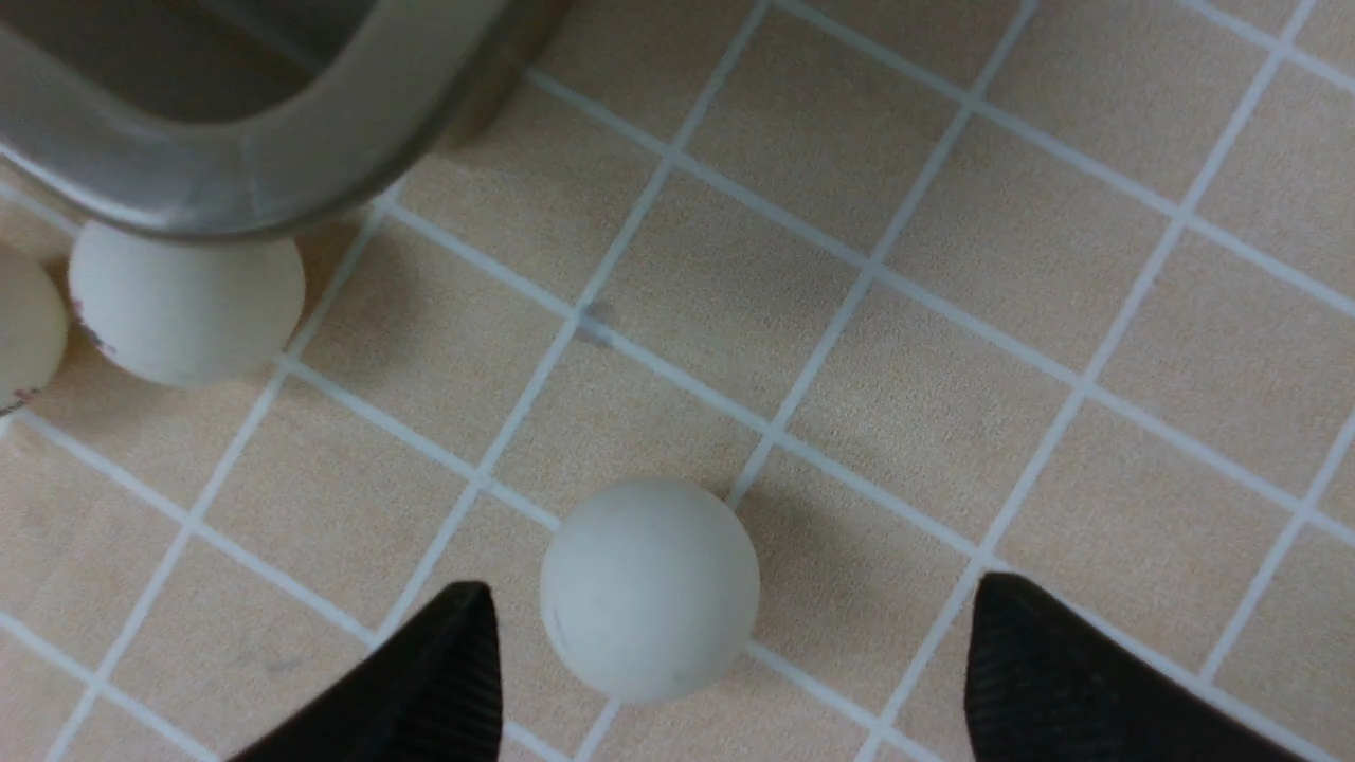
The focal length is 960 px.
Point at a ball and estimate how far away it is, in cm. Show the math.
Pixel: (651, 559)
Edge pixels: (649, 478), (649, 702)
Size in the image = 702 - 478 = 224 px
Actual size ≈ 3.8 cm
Depth = focal length × actual size / size in the image = 960 × 3.8 / 224 = 16.3 cm
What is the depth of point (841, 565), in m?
0.194
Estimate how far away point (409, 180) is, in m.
0.204
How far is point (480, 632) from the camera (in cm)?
10.8
